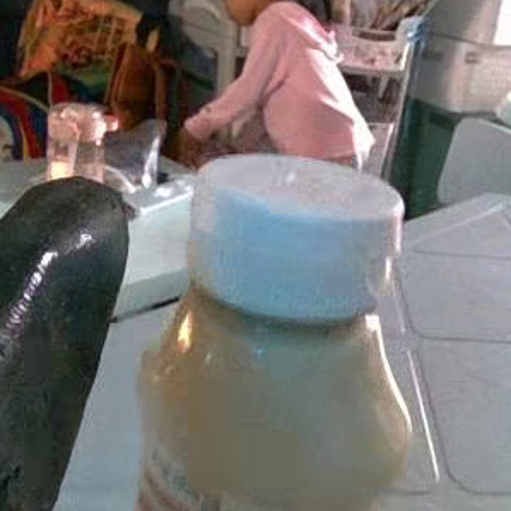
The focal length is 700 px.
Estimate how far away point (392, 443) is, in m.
0.108
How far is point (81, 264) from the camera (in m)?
0.082
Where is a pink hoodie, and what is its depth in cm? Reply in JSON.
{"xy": [291, 79], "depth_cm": 132.7}
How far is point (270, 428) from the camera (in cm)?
9.9
